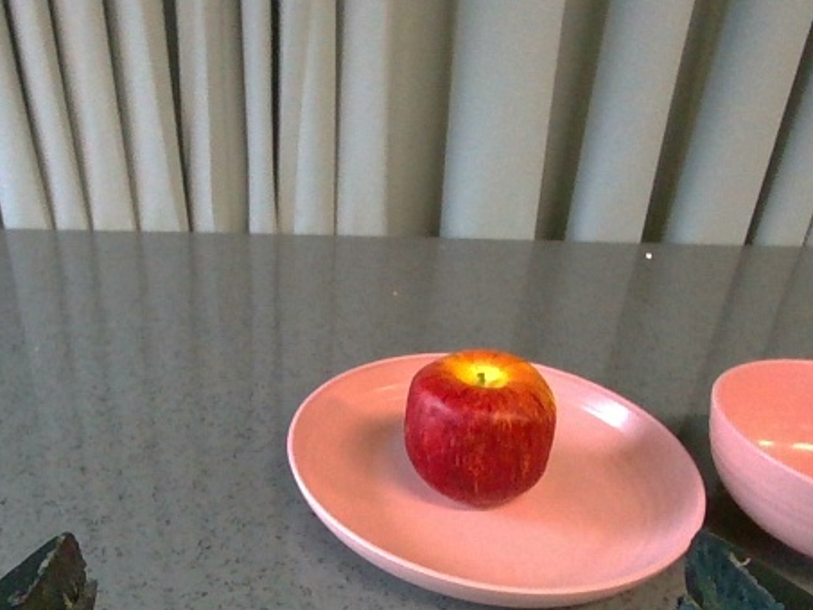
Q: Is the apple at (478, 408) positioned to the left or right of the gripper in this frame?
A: Going by the photo, right.
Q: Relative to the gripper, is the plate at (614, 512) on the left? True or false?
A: False
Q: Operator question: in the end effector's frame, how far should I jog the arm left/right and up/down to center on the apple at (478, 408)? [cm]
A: You'd move 6.4 centimetres right and 8.9 centimetres down.
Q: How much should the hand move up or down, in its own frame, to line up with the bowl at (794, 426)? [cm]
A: Go 13.3 centimetres down.
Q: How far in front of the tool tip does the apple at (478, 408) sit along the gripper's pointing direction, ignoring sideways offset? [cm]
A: Approx. 18.3 centimetres.
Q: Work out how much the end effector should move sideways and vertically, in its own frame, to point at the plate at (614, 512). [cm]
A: Go 13.6 centimetres right and 14.7 centimetres down.
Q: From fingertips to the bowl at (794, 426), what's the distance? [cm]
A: roughly 36.7 centimetres
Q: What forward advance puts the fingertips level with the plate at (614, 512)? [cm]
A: It's 18.5 centimetres.
